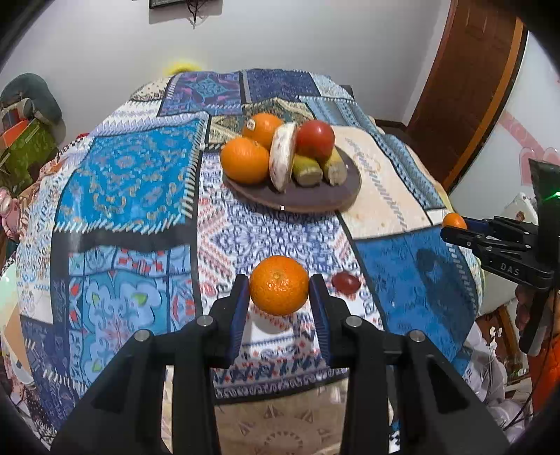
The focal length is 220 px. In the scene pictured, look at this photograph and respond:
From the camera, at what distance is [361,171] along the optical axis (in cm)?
33.1

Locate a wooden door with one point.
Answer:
(466,98)

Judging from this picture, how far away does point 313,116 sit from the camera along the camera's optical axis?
44.9cm

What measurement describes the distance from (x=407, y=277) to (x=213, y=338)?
236 mm

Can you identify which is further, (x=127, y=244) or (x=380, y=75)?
(x=380, y=75)

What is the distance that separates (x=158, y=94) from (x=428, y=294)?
0.647m

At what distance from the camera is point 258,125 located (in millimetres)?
266

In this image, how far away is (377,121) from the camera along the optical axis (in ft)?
5.863

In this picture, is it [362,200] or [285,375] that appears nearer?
[285,375]

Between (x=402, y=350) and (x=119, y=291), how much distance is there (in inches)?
8.86

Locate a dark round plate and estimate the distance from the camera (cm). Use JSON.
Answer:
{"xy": [315, 201], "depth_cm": 26.0}

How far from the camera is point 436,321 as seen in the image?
18.7cm

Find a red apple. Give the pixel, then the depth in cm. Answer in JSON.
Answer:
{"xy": [316, 139], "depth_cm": 24.7}

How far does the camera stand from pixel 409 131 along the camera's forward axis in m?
1.809

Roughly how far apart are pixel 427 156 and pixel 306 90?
5.934 feet

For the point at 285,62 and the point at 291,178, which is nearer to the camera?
the point at 291,178

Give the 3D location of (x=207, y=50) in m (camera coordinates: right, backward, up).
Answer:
(-0.427, -0.880, 1.012)

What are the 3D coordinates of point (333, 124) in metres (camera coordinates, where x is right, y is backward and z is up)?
(0.122, -0.450, 0.234)

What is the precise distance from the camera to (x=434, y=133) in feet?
4.994

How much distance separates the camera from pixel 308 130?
0.247 metres
